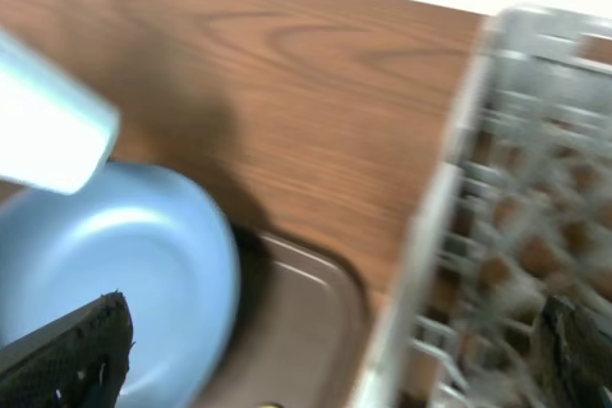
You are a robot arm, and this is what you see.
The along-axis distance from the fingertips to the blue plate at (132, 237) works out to 0.206 m.
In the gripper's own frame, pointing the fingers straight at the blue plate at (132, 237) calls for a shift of 0.157 m to the left and 0.108 m down.
